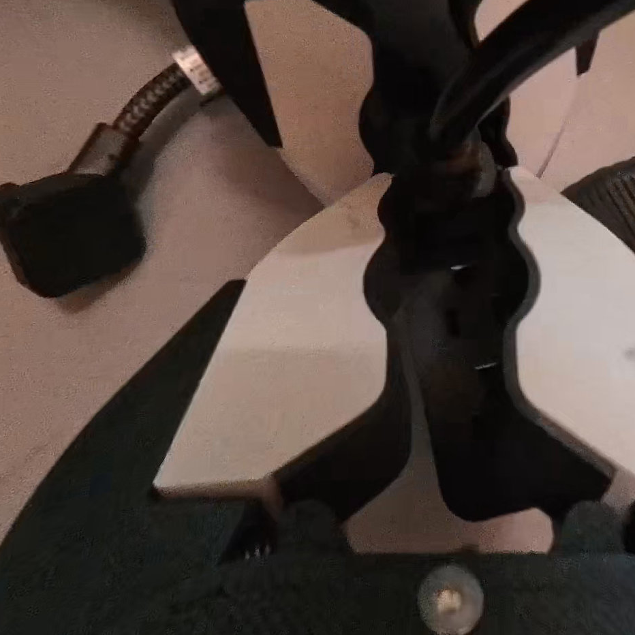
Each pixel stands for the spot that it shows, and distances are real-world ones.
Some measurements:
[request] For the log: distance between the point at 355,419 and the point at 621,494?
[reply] 3.3 cm.
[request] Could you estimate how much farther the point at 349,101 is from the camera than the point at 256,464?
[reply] 6.1 cm.
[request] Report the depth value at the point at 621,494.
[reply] 6.1 cm.
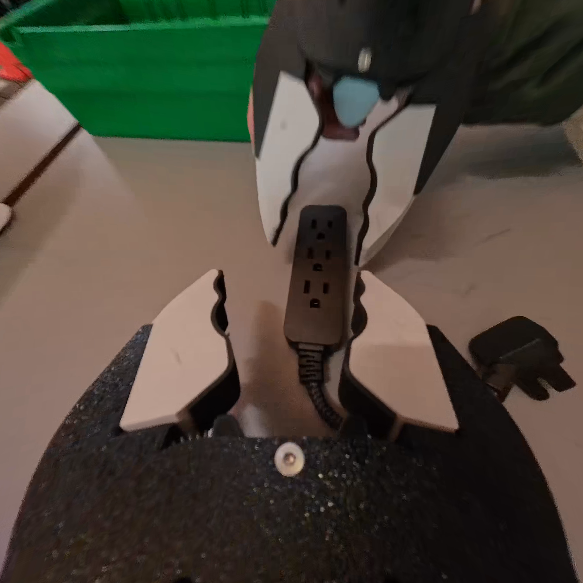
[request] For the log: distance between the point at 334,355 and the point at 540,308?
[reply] 15.0 cm.
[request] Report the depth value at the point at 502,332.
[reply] 14.8 cm.
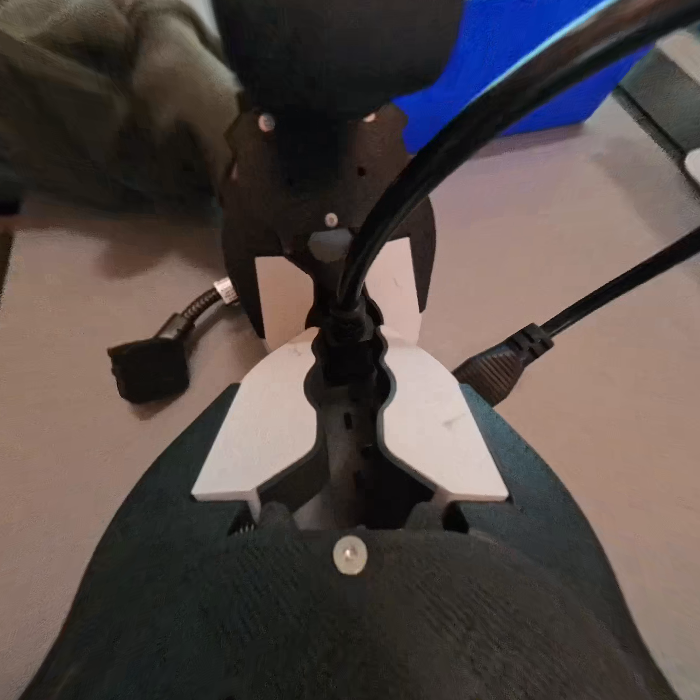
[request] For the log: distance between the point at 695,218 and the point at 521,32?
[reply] 21.5 cm.
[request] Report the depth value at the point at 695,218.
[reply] 25.5 cm.
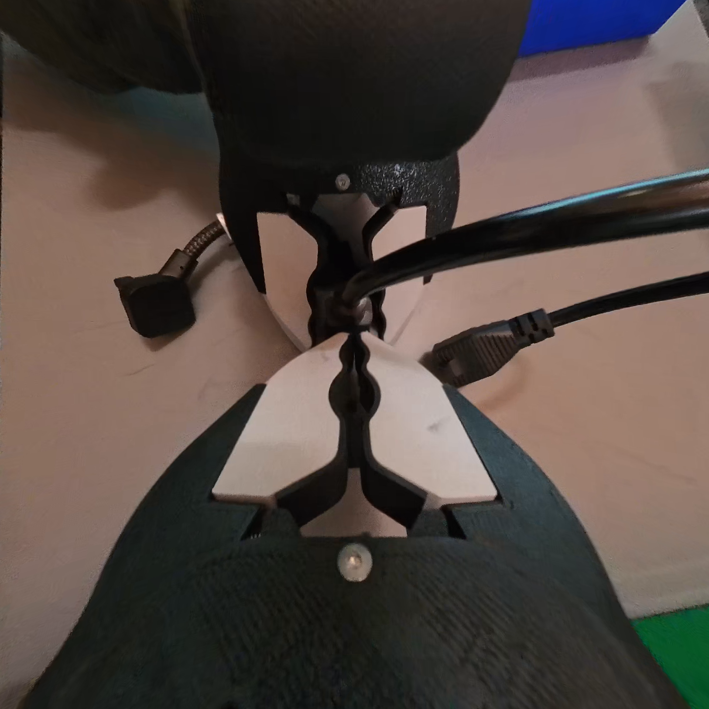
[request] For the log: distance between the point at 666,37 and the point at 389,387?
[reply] 42.1 cm.
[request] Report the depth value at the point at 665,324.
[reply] 21.3 cm.
